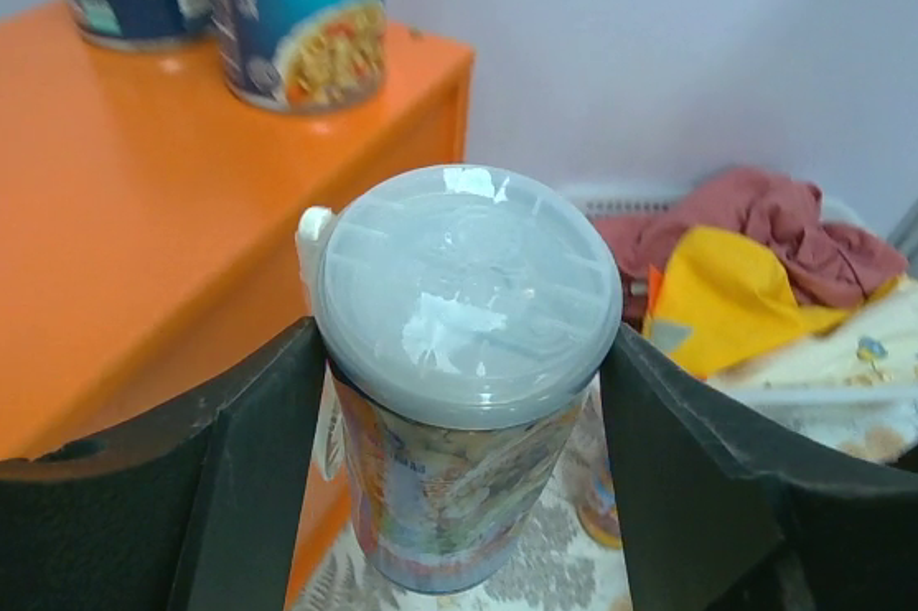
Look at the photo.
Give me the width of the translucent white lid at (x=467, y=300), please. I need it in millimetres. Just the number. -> 63
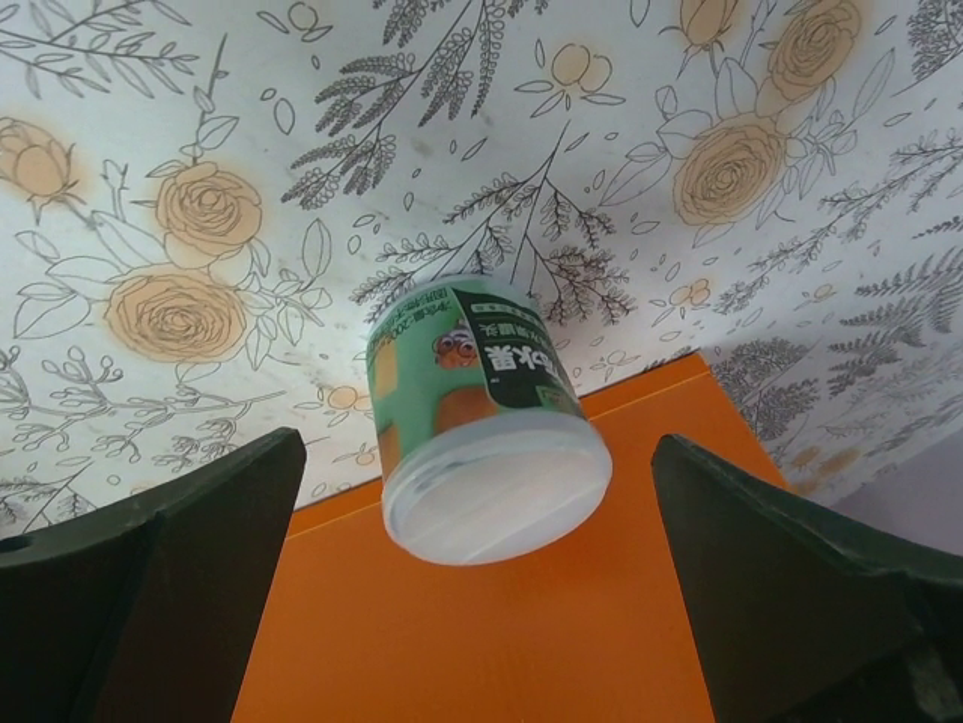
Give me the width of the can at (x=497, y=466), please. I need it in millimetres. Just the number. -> 59
